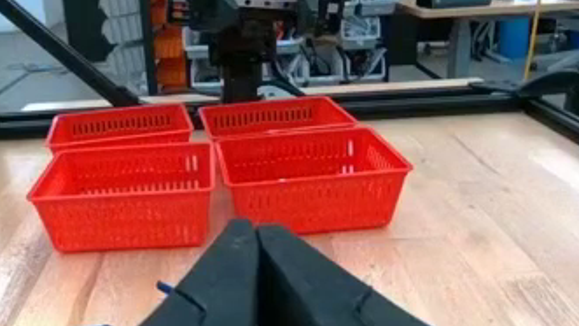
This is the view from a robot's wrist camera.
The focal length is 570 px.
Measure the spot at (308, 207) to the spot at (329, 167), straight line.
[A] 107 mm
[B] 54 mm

[A]

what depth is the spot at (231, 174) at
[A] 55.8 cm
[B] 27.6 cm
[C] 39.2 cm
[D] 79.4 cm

[A]

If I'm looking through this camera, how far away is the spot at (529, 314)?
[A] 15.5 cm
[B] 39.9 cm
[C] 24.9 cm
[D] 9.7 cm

[B]

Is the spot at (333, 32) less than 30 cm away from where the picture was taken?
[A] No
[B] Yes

[A]

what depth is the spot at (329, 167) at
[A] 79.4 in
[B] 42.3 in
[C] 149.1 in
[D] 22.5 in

[D]

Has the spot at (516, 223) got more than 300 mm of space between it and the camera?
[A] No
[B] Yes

[B]

